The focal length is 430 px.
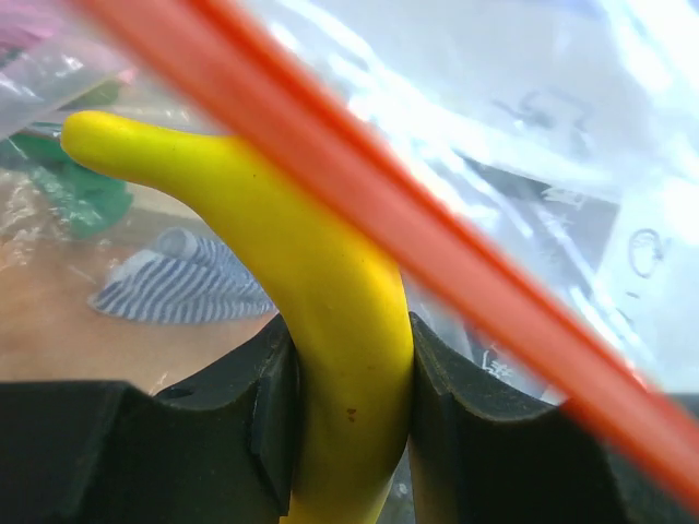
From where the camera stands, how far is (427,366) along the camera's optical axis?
96 millimetres

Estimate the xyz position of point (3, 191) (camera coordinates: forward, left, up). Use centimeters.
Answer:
(32.2, 26.9, 5.7)

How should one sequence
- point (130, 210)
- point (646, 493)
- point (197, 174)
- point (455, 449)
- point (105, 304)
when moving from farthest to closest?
1. point (130, 210)
2. point (105, 304)
3. point (197, 174)
4. point (455, 449)
5. point (646, 493)

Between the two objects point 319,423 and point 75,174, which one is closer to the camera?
point 319,423

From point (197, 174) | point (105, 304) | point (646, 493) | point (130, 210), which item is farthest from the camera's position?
point (130, 210)

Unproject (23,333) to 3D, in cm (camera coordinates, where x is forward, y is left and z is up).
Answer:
(29.5, 23.3, -4.7)

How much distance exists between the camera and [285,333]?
0.111m

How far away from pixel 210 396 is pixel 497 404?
4.8cm

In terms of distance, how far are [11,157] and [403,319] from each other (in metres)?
0.361

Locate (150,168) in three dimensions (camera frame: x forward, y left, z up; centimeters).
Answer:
(9.3, 4.5, 2.1)

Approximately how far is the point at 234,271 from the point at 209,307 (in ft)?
0.170

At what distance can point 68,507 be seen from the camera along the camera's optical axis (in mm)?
32

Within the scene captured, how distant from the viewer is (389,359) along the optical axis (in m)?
0.101

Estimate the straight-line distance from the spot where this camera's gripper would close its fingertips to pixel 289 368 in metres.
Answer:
0.048

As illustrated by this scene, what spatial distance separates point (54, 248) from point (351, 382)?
37.5cm

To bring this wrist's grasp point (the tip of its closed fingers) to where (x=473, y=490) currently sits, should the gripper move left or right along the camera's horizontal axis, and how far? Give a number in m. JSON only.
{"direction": "right", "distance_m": 0.018}

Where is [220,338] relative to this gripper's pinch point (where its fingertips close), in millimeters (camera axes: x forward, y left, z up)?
(272, 134, -54)

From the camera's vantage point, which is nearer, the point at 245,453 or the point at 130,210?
the point at 245,453

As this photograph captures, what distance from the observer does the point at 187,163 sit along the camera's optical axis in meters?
0.092

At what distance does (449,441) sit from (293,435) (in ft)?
0.185

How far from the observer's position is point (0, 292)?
0.306m

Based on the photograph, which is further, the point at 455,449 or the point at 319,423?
the point at 319,423

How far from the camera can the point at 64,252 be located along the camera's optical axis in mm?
371

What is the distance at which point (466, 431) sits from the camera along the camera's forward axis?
61 millimetres

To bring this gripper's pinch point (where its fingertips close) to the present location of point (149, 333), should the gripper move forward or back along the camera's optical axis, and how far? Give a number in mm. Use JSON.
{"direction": "forward", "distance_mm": 219}

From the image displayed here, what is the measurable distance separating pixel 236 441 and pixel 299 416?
4.9cm

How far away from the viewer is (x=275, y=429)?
89mm
